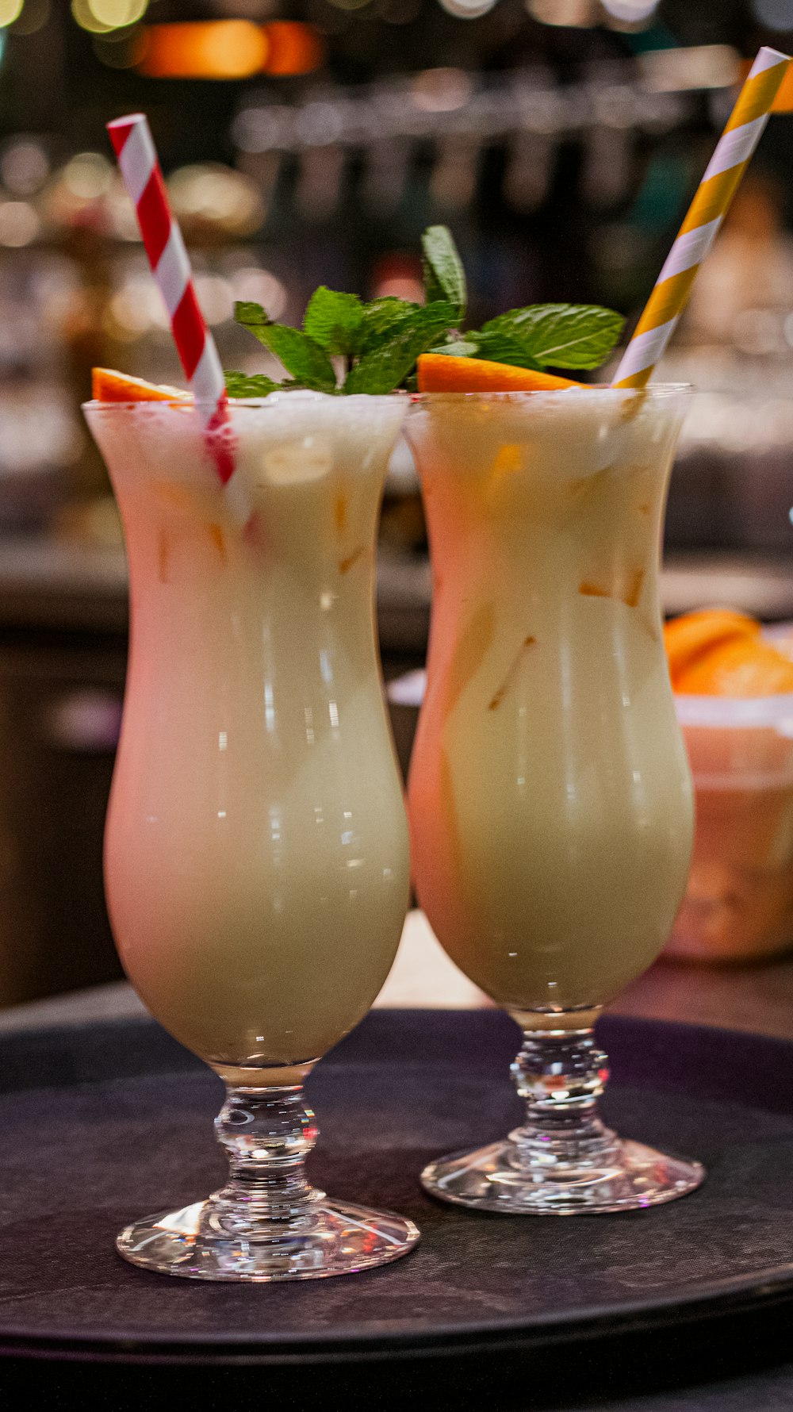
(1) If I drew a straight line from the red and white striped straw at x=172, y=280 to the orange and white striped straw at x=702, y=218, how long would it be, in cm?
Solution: 14.1 centimetres
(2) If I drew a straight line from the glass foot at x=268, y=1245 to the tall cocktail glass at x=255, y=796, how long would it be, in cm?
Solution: 10.7 centimetres
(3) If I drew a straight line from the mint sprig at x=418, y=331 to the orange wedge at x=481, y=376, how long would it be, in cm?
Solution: 2.5 centimetres
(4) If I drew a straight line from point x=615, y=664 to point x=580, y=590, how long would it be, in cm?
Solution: 2.1 centimetres
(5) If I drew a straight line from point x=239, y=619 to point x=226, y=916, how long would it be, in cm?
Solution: 7.1 centimetres
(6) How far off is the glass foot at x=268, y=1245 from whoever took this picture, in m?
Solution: 0.678 metres
